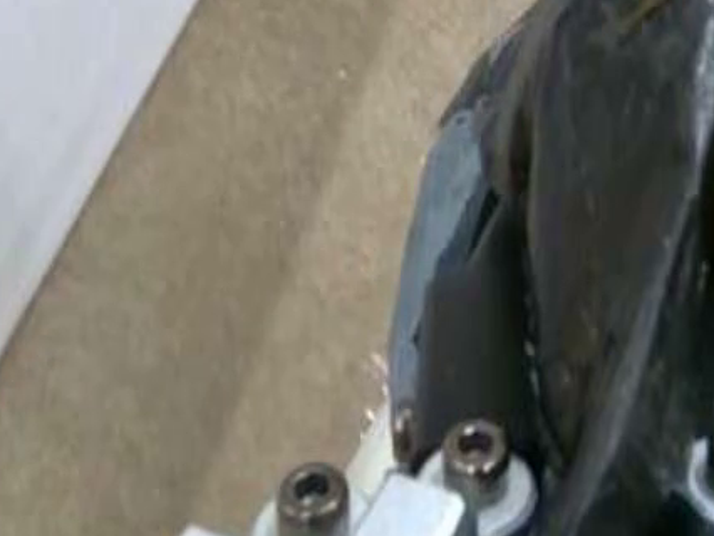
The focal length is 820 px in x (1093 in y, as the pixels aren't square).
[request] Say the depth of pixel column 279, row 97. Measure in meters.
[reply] 0.659m.
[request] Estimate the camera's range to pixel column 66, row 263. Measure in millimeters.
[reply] 585mm.
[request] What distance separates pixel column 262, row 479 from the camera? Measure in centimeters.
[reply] 54.2cm.
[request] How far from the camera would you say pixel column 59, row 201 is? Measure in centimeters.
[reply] 55.8cm.
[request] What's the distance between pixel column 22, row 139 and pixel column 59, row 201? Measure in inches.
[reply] 2.5in.
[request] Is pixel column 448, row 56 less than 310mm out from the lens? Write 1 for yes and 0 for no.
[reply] 0
